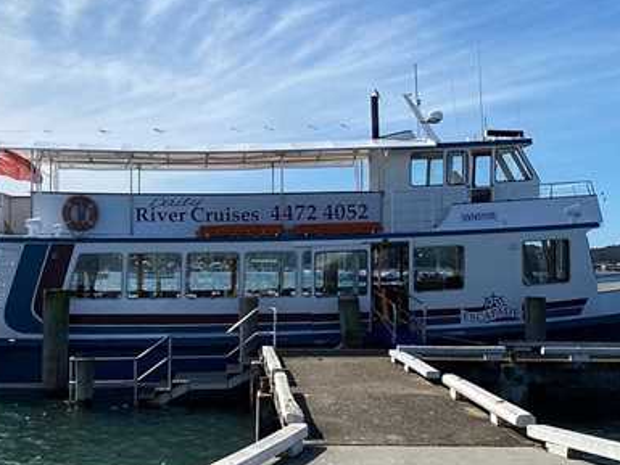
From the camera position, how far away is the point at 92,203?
22.8 metres

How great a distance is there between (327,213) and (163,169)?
172 inches

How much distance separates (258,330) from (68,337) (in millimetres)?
4400

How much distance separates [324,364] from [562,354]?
195 inches

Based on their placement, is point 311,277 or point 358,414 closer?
point 358,414

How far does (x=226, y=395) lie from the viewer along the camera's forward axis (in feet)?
70.8

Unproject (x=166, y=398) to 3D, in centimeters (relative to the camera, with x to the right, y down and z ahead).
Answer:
(-313, 363, 2074)

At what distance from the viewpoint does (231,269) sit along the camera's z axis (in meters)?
22.9

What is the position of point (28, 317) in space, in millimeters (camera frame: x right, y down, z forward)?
(-6661, 2024, 22513)

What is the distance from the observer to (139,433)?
18.5 metres

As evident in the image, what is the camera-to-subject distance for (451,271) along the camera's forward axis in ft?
74.2

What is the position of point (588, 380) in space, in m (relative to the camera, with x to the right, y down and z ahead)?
(5.47, 2.91, 18.61)

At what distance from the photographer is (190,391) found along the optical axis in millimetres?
20996

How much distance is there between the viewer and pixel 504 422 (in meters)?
12.5

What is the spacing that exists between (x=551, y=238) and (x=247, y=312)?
7359mm

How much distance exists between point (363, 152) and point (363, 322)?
13.9 feet

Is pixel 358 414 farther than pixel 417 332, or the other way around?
pixel 417 332

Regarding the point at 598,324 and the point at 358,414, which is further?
the point at 598,324

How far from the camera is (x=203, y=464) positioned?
1549 cm

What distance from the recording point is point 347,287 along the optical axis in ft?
74.8

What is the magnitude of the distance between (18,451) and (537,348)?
34.8 ft
